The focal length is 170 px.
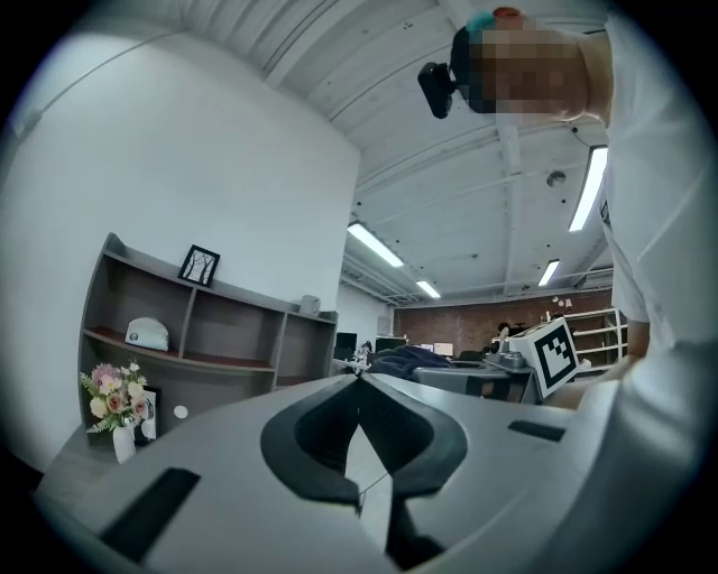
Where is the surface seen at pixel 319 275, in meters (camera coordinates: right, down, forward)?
(-0.218, -0.076, 0.910)

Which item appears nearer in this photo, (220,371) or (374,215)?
(220,371)

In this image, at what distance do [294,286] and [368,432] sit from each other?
0.773 meters

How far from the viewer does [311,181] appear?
93.6cm

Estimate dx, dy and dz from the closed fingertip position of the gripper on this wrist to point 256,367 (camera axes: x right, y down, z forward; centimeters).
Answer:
(-35.5, 21.1, 38.3)

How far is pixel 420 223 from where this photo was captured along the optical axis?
8.011 ft

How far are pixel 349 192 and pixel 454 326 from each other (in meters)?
5.098

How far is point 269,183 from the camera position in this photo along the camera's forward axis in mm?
722

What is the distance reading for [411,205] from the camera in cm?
213.3

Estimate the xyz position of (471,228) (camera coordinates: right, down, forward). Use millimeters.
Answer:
(1780, -967, 2307)

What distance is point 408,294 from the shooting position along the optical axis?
16.743 ft

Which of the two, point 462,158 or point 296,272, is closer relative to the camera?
point 296,272

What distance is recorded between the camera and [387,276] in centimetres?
440.6

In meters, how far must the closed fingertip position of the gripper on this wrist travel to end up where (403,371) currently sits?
0.085

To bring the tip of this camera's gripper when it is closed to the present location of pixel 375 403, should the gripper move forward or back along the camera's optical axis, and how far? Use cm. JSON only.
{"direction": "back", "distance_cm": 2.2}

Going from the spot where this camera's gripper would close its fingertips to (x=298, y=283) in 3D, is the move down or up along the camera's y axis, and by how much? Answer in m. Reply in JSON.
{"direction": "up", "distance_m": 0.084}

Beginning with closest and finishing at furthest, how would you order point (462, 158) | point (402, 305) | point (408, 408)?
point (408, 408)
point (462, 158)
point (402, 305)

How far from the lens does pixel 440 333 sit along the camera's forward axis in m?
4.984

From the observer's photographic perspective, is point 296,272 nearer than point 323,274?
Yes

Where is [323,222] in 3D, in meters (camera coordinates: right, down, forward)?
(-0.215, -0.406, 0.979)

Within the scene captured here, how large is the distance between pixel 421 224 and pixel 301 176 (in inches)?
81.68

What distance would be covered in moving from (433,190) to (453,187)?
251 millimetres

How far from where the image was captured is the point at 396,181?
1.793m

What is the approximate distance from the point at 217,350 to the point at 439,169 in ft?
7.707

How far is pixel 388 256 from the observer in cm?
258.5

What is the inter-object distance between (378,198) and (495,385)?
92.93 inches

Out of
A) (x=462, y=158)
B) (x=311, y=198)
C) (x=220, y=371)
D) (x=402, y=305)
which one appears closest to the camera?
(x=220, y=371)
